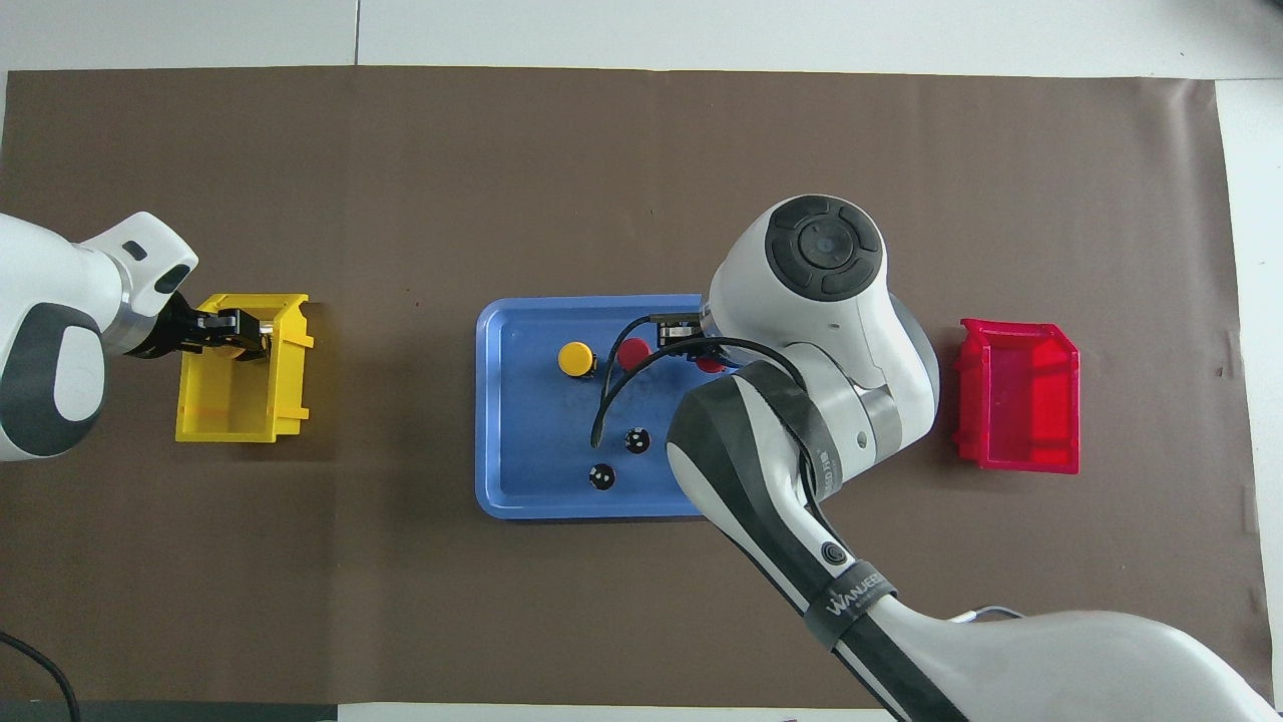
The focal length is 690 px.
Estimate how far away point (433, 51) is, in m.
0.905
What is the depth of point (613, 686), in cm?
81.3
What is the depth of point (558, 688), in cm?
81.4
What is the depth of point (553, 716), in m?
0.813
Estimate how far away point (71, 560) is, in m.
0.831
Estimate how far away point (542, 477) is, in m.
0.841
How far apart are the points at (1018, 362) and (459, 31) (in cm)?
83.6
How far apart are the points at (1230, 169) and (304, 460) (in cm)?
122.5
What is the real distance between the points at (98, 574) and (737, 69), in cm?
100.6
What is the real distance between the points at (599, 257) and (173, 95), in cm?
59.7
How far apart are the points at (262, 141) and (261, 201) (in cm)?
7.8
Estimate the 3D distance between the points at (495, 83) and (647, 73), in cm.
19.7
